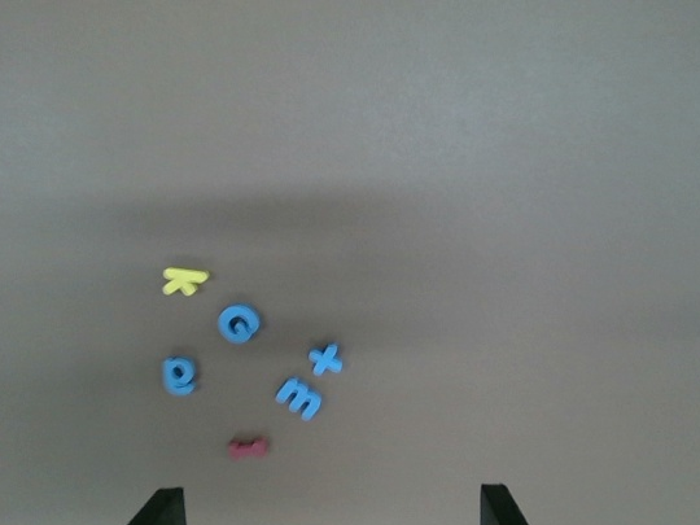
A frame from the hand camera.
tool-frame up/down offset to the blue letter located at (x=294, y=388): down by 4 centimetres
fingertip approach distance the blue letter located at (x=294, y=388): 27 centimetres
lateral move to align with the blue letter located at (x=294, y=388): left by 5 centimetres
